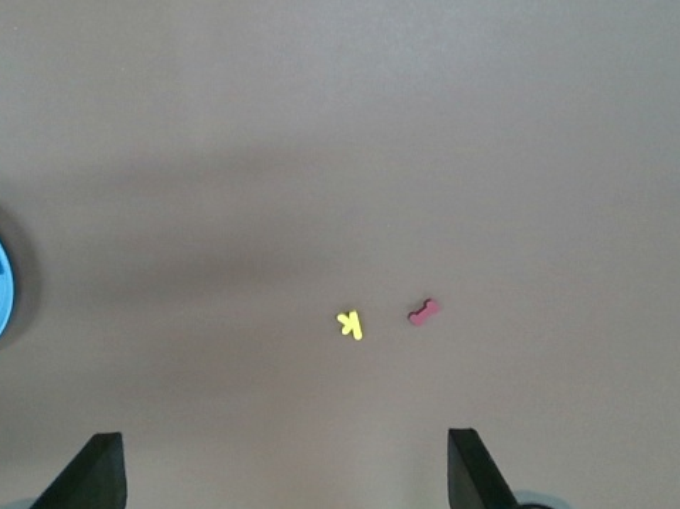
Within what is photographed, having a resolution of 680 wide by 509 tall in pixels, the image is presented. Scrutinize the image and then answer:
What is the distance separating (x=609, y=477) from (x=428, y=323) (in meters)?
0.321

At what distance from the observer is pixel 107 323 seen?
0.598m

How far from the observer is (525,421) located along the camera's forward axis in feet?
2.188

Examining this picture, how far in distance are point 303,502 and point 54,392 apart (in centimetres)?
32.5

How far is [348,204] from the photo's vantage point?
1.886ft

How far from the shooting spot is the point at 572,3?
1.729ft

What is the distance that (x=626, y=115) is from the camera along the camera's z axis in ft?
1.847

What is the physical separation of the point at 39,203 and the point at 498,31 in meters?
0.494

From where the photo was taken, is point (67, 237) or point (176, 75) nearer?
point (176, 75)

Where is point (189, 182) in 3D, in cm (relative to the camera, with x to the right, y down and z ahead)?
(-15.5, -7.4, 55.8)

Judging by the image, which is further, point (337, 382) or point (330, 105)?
point (337, 382)

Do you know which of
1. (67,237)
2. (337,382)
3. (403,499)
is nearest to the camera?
(67,237)

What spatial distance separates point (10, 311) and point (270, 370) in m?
0.282

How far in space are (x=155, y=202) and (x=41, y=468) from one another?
365 mm

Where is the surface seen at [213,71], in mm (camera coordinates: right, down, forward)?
(-123, -179, 527)

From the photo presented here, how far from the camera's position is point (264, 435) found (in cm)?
65.2

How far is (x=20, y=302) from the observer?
0.586 metres

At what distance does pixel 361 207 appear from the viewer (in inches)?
22.70

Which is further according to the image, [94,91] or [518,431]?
[518,431]

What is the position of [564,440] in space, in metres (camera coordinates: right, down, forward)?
(0.272, 0.226, 0.678)

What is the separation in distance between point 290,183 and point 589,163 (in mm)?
313

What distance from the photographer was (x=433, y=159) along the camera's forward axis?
1.855 ft

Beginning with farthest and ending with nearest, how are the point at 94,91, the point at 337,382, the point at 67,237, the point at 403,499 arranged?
the point at 403,499
the point at 337,382
the point at 67,237
the point at 94,91
